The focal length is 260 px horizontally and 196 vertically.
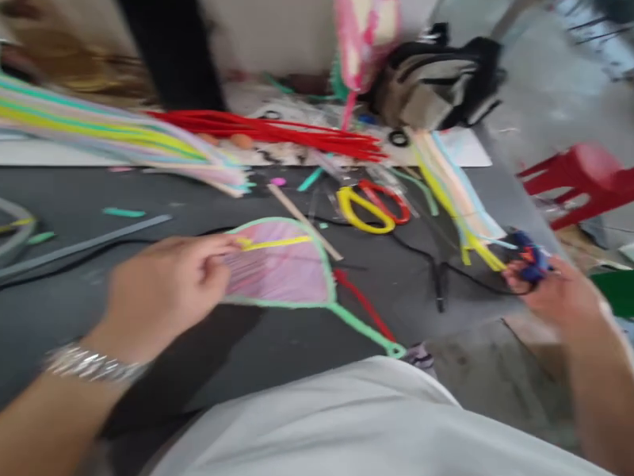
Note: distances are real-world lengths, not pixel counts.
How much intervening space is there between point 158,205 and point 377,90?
417 millimetres

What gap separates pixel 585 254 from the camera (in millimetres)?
1175

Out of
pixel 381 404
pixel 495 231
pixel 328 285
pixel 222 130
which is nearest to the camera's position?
pixel 381 404

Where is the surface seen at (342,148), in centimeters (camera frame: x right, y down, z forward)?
(4.2, -18.5, 40.6)

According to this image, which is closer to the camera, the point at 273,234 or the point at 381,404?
the point at 381,404

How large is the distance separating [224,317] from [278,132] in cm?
32.6

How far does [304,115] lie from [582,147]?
4.956ft

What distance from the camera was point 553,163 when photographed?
42.77 inches

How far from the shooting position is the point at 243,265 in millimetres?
321

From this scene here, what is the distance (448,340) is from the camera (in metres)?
0.955

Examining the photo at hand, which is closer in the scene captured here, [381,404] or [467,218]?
[381,404]

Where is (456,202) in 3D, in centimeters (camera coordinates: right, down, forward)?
(22.1, -7.5, 37.3)

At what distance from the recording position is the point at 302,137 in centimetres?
39.6

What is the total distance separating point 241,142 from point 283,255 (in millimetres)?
219

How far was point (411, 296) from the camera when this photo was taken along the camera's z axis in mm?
334

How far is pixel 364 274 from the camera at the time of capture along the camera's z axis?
0.334 meters

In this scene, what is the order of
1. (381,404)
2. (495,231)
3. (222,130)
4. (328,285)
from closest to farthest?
(381,404)
(328,285)
(495,231)
(222,130)

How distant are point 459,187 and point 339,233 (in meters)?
0.218

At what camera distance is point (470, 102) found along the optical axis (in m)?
0.394

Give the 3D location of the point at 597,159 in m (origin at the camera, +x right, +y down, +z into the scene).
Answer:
(1.439, -0.547, 1.042)

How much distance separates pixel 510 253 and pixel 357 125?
0.389 metres

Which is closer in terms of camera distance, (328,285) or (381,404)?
(381,404)

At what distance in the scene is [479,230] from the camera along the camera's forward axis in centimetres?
35.5
